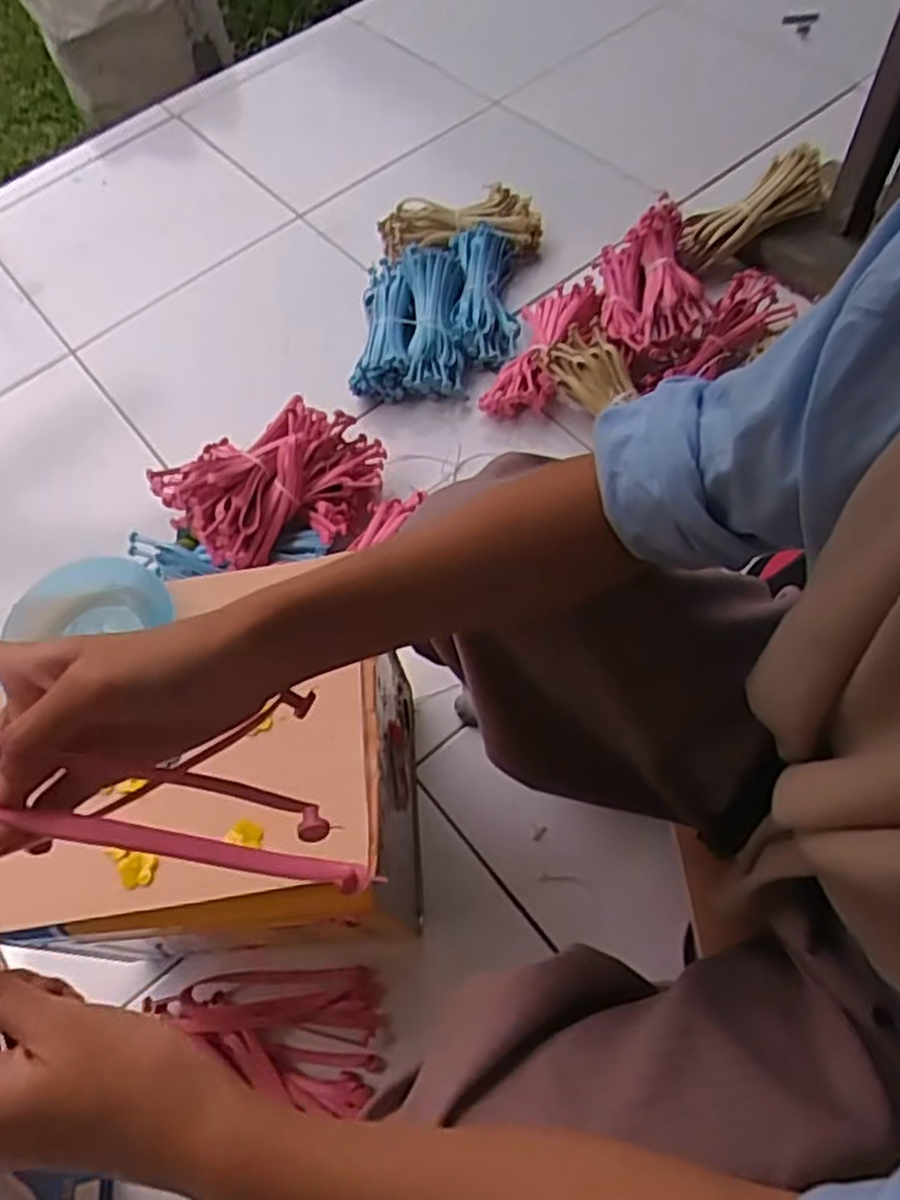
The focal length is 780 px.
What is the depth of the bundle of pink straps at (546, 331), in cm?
96.2
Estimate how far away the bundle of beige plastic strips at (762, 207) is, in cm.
97.9
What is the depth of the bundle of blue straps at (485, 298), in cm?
100.8
